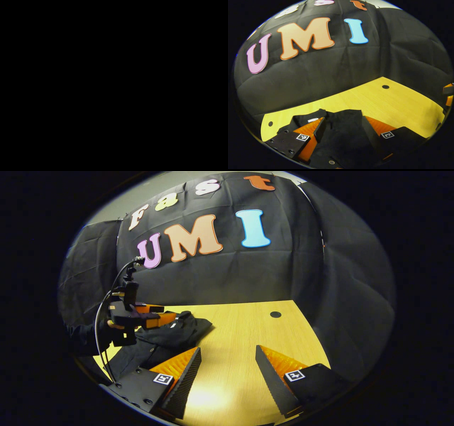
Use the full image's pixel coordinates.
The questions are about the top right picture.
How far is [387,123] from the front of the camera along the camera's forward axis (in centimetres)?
21.0

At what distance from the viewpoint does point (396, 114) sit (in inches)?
9.09

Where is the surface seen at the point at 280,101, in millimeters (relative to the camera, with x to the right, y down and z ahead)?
(-426, 130, 379)

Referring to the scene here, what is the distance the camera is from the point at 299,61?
0.345 m

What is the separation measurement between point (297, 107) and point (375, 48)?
0.712m

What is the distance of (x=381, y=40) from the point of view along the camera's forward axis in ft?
1.354

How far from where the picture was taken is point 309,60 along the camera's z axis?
14.35 inches

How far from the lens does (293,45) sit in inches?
11.45

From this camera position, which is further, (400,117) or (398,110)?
(398,110)

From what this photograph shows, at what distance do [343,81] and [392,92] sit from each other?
1.059 ft

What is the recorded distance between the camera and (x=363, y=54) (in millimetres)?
457

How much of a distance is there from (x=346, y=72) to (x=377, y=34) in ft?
1.433

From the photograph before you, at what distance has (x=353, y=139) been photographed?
6.94 inches

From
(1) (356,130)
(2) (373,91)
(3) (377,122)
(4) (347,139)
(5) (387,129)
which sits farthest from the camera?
(2) (373,91)

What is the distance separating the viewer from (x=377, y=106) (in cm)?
30.5

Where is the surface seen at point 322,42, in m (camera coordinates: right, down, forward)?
(-0.104, -0.265, 0.346)

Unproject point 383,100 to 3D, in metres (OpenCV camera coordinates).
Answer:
(0.218, 0.095, 0.331)

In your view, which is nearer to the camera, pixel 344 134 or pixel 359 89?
pixel 344 134

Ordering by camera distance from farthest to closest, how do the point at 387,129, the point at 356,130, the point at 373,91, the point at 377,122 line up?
the point at 373,91, the point at 356,130, the point at 377,122, the point at 387,129

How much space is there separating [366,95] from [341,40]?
0.404 metres

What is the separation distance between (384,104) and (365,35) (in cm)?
52.3

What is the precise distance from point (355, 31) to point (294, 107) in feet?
2.299

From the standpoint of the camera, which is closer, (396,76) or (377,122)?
(377,122)
